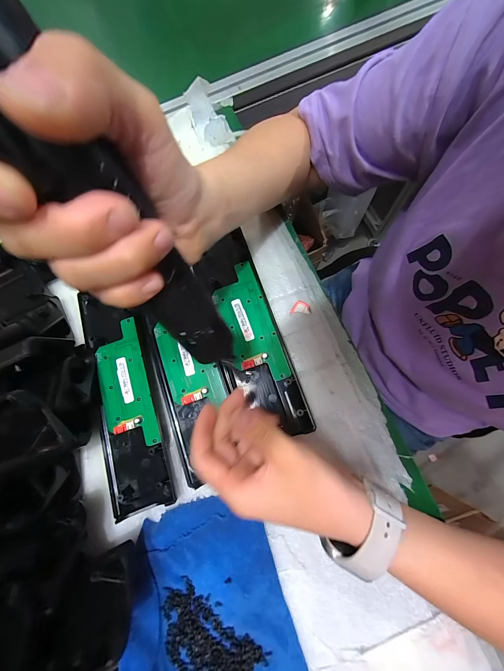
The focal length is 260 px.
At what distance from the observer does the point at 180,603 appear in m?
0.23

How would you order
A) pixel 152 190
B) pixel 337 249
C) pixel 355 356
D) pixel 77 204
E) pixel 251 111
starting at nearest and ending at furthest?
pixel 77 204
pixel 152 190
pixel 355 356
pixel 251 111
pixel 337 249

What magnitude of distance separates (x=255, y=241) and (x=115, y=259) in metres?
0.23

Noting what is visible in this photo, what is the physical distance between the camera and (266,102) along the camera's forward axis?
0.41m

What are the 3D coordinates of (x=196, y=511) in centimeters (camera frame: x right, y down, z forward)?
(-5.3, 16.8, 24.5)

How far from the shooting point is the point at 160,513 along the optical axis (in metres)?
0.25

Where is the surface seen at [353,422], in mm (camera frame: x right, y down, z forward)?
(101, 86, 254)

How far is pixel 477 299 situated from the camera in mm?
214

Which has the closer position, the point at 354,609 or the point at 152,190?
the point at 152,190

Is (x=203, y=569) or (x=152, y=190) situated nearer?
(x=152, y=190)

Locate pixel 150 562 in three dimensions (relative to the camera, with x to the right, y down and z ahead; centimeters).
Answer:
(-9.2, 20.5, 23.1)

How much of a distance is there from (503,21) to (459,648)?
44.1cm

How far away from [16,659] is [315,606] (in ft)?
0.71

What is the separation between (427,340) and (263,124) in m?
0.28

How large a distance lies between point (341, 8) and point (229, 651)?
855 millimetres

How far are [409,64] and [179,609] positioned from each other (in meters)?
0.47

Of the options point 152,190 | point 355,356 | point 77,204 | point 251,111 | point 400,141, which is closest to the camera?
point 77,204

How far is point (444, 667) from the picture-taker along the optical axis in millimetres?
206

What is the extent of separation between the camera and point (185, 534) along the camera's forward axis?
23.7cm

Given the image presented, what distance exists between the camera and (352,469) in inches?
9.38

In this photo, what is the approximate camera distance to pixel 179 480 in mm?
253

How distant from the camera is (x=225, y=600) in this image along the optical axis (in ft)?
0.74

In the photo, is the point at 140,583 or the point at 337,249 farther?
the point at 337,249
